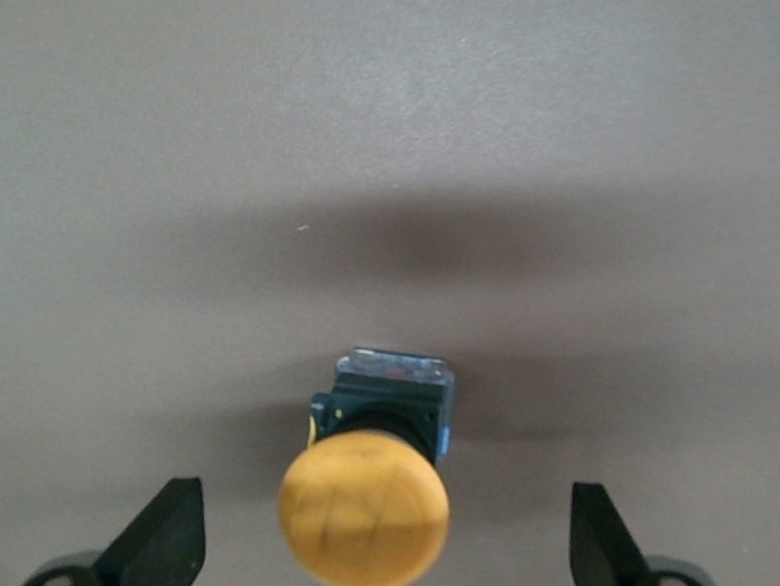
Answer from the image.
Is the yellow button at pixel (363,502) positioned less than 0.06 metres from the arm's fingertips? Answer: yes
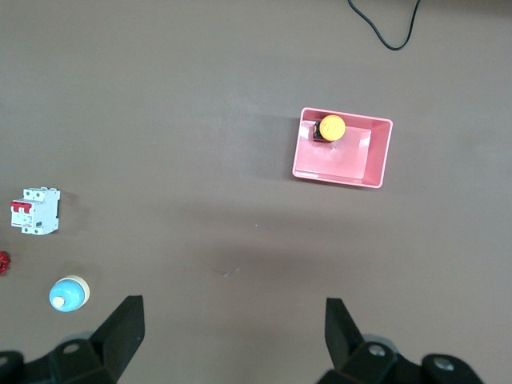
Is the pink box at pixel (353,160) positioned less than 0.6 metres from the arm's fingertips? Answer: yes
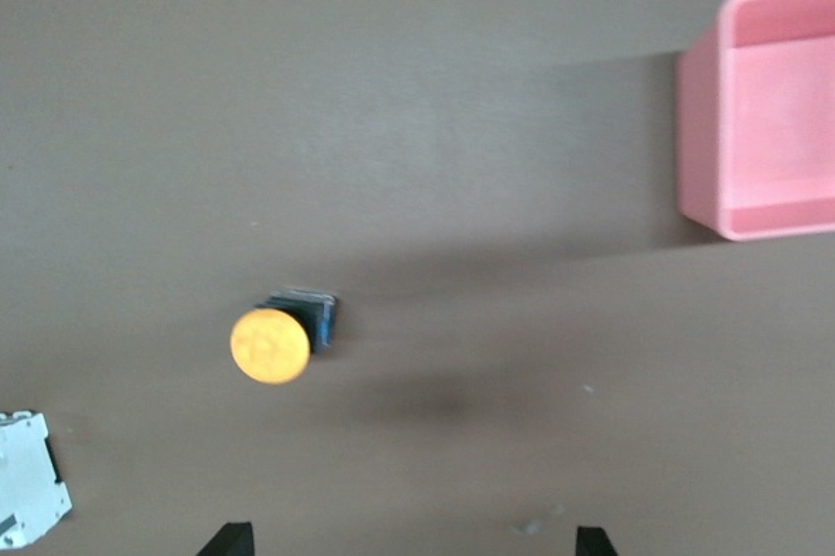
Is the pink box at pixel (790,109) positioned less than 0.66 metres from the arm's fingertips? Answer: yes
